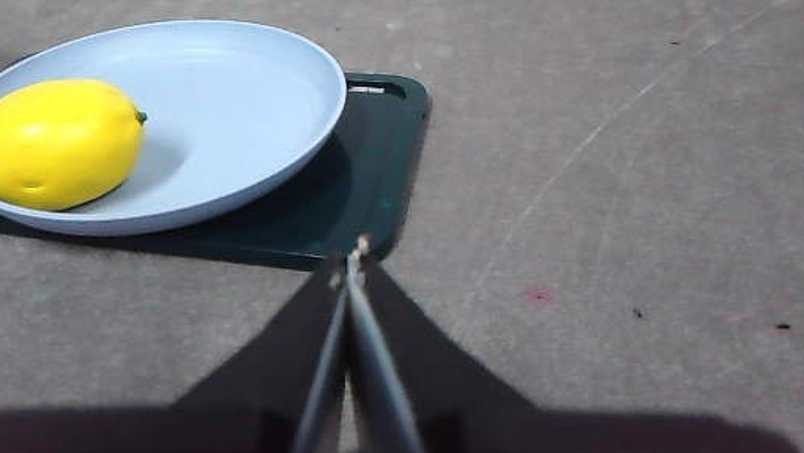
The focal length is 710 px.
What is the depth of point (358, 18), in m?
0.519
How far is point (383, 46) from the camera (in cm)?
48.0
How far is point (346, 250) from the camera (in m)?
0.305
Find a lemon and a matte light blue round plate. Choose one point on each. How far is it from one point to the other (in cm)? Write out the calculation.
Lemon: at (54, 144), depth ~ 30.1 cm
Matte light blue round plate: at (243, 100), depth ~ 40.0 cm
Gap in the image plane ~ 6.9 cm
Depth gap = 40.0 - 30.1 = 9.9 cm
Straight-line distance = sqrt(gap in the image plane**2 + depth gap**2) = sqrt(6.9**2 + 9.9**2) = 12.1 cm
